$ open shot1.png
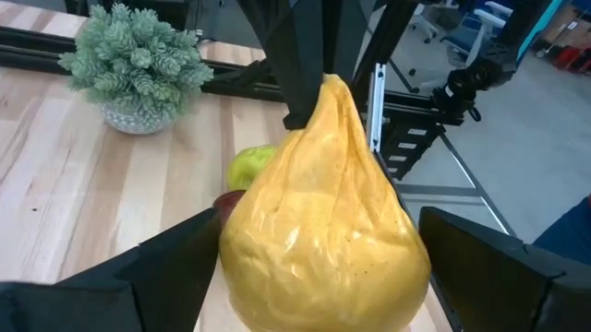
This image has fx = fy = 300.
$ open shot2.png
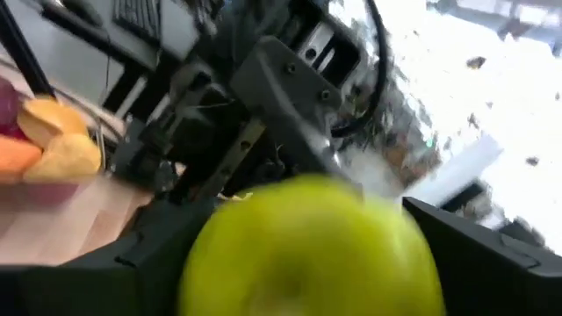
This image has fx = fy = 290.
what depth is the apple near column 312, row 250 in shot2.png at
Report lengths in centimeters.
around 7.7 centimeters
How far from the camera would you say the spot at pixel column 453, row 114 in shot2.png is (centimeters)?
around 461.6 centimeters
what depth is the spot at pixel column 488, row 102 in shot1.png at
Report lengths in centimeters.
around 308.4 centimeters
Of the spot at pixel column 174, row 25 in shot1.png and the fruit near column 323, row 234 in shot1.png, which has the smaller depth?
the fruit near column 323, row 234 in shot1.png
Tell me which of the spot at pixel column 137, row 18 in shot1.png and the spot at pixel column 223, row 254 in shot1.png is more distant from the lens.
the spot at pixel column 137, row 18 in shot1.png
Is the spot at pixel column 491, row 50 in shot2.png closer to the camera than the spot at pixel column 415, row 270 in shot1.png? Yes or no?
no
